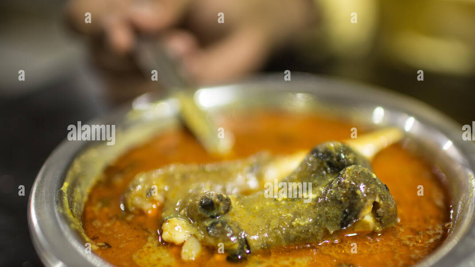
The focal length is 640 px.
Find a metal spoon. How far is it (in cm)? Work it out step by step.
Position in the image: (186, 101)
Edge pixels: (140, 37), (223, 155)
Apparent span = √((223 - 140)² + (155 - 37)²) = 144 px
Real span ≈ 7.1 cm
Depth = focal length · real span / apparent span = 640 · 7.1 / 144 = 31.6 cm
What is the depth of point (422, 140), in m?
0.28
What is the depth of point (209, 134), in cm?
30.1
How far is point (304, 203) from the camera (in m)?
0.23
